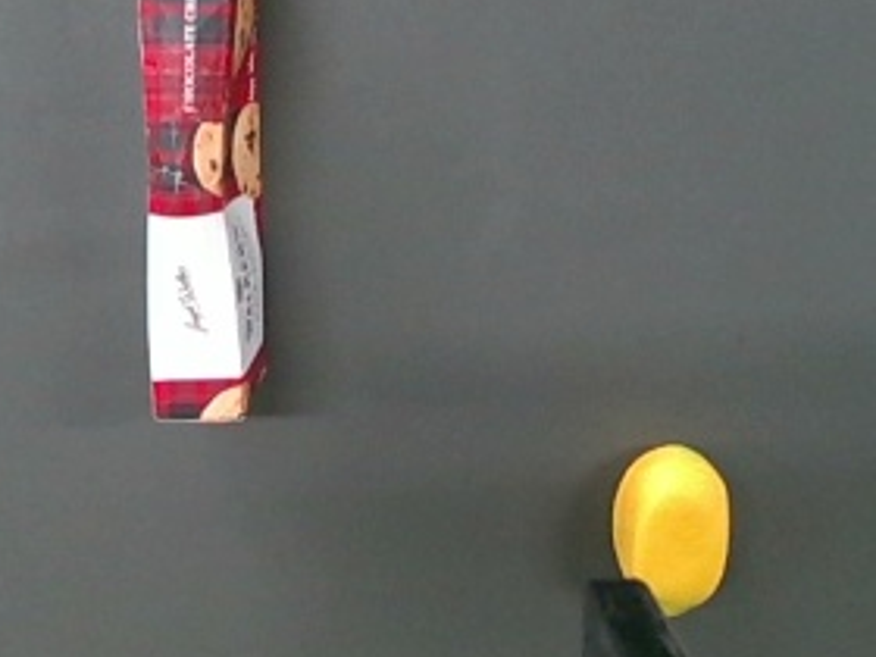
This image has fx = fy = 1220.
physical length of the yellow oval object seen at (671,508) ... 78 mm
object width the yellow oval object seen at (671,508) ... 52 mm
